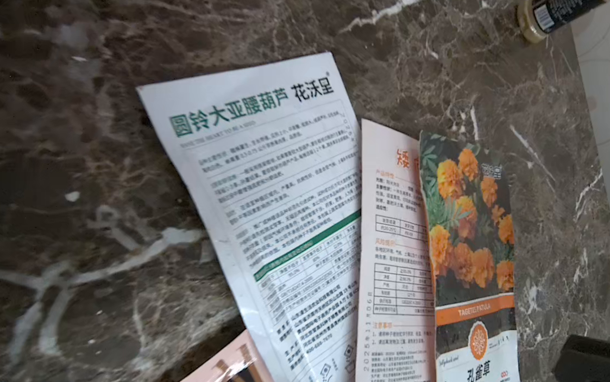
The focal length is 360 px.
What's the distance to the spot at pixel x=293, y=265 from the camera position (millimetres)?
about 185 mm
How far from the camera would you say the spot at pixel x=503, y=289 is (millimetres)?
about 266 mm
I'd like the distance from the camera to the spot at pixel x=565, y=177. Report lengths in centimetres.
about 35.3 cm
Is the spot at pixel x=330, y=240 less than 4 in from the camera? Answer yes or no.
no
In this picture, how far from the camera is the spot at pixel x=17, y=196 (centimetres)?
about 14.2 cm
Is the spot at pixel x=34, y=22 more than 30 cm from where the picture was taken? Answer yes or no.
no
